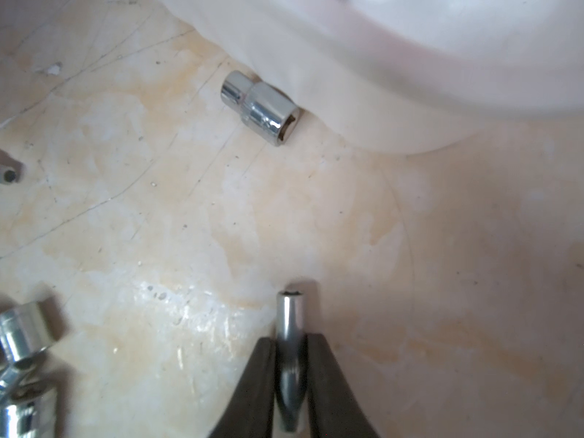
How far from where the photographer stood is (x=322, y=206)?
0.103m

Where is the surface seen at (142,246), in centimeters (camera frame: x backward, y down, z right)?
(-10.6, 1.1, -6.6)

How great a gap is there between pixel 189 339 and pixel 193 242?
0.038 meters

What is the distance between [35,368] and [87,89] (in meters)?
0.119

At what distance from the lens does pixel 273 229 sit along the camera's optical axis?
10.4 centimetres

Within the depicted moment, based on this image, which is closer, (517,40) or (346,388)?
(346,388)

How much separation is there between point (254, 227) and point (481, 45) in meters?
0.115

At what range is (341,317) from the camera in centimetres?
10.1

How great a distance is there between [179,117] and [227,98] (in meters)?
0.028

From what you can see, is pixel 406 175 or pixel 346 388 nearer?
pixel 346 388

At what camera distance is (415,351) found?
99 millimetres

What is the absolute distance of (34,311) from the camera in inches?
3.93

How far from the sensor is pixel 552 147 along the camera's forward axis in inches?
3.93

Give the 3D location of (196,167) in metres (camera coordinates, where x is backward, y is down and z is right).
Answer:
(-0.107, -0.021, -0.042)

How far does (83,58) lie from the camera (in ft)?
0.370

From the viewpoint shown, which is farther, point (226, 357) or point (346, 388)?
point (226, 357)

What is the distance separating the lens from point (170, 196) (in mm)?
107

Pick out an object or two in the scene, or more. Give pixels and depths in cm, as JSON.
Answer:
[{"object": "slim socket", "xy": [289, 314], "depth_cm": 9.0}, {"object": "stepped socket", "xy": [259, 108], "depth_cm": 9.0}]
